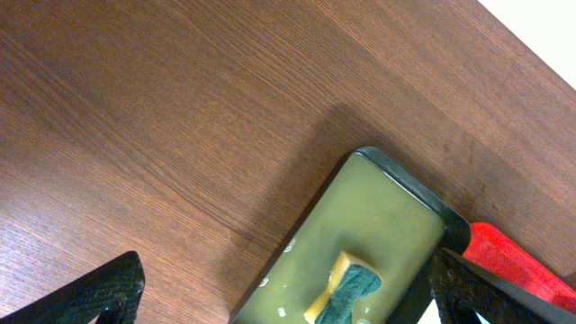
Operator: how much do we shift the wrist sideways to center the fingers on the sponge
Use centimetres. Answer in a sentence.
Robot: Centering the tool tip on the sponge calls for a sideways translation of 7.5cm to the right.
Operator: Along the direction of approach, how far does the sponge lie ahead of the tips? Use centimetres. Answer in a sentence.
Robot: The remaining forward travel before the fingers are even with the sponge is 16.8cm.
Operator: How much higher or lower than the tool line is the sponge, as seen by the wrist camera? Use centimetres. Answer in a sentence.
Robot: In the gripper frame, the vertical correction needed to align with the sponge is 19.6cm down.
